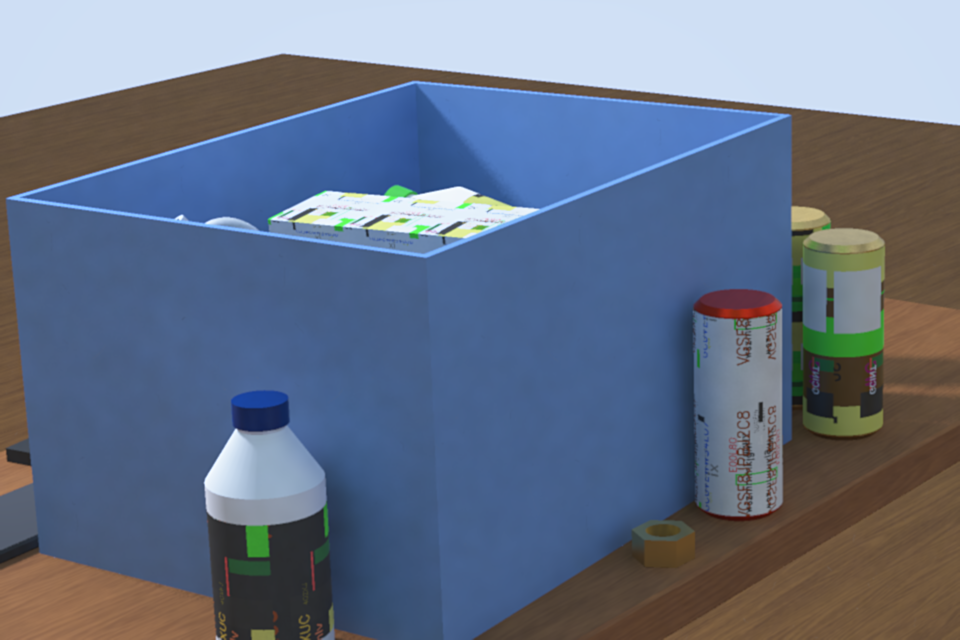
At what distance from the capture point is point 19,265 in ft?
4.463

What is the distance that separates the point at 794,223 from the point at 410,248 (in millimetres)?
313

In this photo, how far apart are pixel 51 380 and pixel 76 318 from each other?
0.158 ft

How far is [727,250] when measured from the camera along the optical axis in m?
1.453

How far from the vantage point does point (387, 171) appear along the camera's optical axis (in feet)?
5.400

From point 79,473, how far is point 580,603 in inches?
12.07

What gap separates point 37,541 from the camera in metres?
1.420

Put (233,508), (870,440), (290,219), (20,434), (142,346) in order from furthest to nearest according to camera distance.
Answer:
(20,434) → (870,440) → (290,219) → (142,346) → (233,508)

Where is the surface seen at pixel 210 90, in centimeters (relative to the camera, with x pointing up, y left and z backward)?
(70.5, 82.8, -719.3)

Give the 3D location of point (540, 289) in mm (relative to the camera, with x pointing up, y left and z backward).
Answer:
(17, -33, -1280)

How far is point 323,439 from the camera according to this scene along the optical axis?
1258 mm

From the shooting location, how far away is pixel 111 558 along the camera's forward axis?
1.379 m

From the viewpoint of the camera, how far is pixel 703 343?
4.587 ft

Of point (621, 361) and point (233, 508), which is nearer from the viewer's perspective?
point (233, 508)

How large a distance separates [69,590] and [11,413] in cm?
289.1

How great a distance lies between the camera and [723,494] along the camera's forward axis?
4.644 ft

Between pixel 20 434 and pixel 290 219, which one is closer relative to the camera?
pixel 290 219
